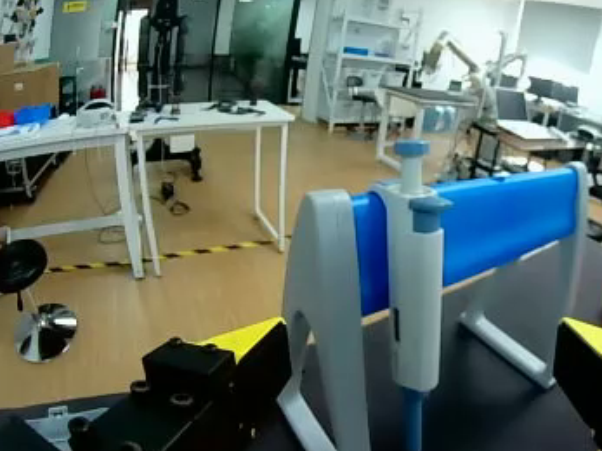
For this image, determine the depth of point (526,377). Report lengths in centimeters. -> 37.4
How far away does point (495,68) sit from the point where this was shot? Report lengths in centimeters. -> 265.1
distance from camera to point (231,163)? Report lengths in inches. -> 128.1
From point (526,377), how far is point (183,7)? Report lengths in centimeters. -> 577.9
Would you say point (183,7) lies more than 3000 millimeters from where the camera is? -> Yes.
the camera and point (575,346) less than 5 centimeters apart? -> No.
